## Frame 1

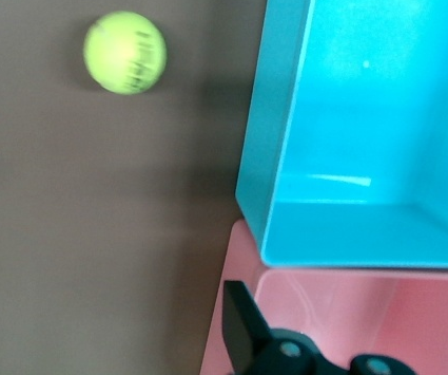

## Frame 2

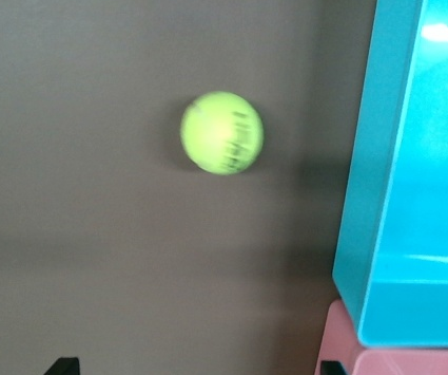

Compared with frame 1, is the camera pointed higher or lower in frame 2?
higher
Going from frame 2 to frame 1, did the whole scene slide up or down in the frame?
up
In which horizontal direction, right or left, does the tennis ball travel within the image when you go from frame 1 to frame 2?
right
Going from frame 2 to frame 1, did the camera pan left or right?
right
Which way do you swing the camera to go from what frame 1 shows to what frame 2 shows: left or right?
left
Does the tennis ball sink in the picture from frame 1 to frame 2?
yes
